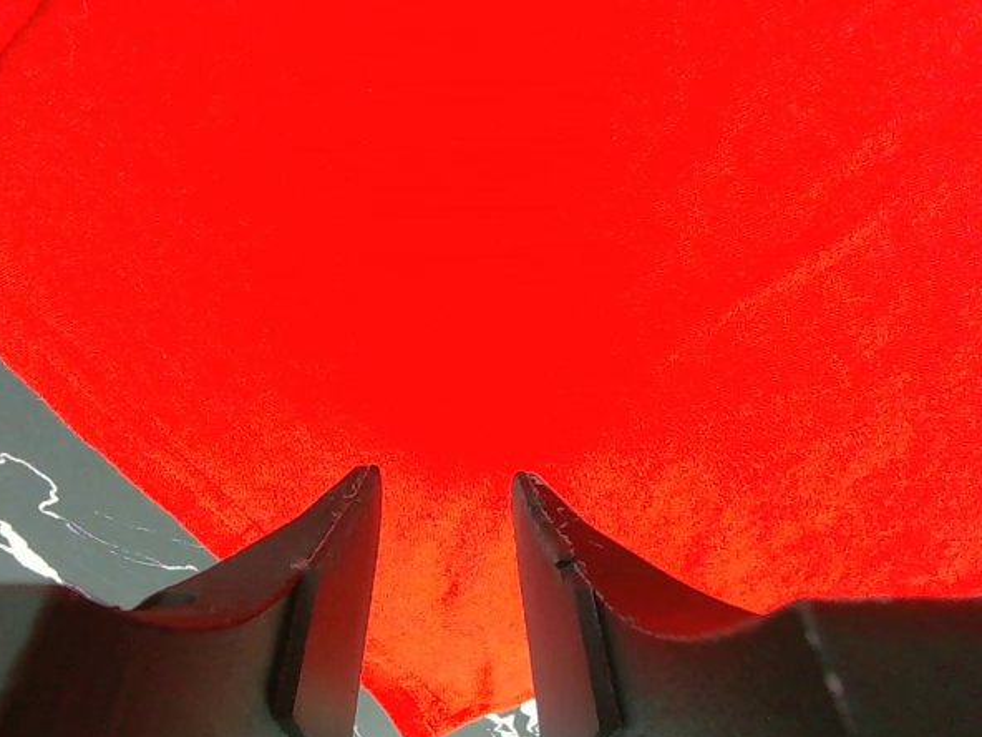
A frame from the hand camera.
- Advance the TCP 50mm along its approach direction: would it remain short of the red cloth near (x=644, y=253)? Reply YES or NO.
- NO
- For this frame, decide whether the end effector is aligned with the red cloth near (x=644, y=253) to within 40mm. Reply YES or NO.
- NO
